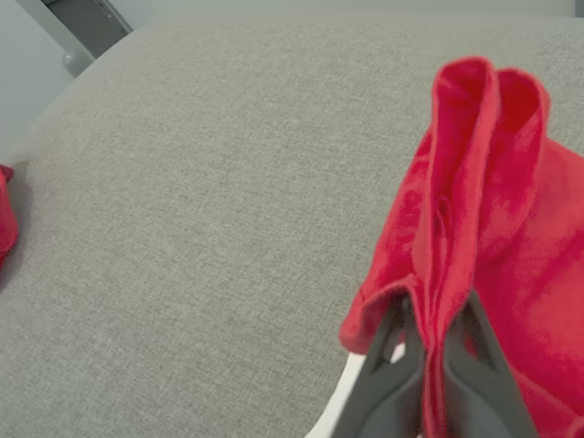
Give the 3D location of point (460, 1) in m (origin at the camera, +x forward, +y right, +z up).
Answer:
(0.697, 0.236, 0.309)

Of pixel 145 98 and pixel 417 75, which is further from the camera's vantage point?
pixel 145 98

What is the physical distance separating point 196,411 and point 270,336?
0.05 metres

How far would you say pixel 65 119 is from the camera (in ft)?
1.81

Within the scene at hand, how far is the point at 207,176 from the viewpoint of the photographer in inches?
14.64

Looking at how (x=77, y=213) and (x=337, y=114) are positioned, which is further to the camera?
(x=77, y=213)

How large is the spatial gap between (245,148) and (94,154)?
0.527ft

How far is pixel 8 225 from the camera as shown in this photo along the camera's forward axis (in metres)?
0.43

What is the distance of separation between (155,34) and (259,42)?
0.17 meters

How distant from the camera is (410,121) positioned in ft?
1.03

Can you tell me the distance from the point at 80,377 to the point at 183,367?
0.08 metres

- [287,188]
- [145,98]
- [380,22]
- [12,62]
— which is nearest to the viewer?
[287,188]

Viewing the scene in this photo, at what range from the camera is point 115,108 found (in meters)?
0.50

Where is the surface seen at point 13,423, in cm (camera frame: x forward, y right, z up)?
(33.7, -16.5, -12.4)

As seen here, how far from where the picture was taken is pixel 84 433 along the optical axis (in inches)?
11.82

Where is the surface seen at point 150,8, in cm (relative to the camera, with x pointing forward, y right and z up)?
(114.7, -27.8, 42.8)

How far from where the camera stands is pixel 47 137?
21.40 inches

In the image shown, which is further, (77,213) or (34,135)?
(34,135)

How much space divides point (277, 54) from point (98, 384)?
281 millimetres

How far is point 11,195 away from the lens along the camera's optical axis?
50.1 cm

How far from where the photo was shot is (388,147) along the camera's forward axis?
0.31 m

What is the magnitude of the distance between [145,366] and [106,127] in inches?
10.15

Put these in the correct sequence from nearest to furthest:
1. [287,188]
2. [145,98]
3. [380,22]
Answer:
[287,188] < [380,22] < [145,98]
